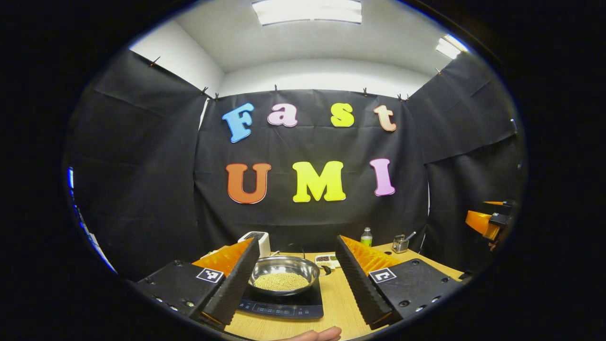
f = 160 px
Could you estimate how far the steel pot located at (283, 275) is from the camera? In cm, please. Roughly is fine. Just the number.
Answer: 44
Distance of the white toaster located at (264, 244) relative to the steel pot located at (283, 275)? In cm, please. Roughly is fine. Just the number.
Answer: 26
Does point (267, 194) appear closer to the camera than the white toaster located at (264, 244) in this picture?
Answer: No.
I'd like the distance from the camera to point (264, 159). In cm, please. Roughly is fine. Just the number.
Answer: 102
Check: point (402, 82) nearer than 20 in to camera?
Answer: No.
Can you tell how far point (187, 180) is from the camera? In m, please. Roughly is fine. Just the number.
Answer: 0.82
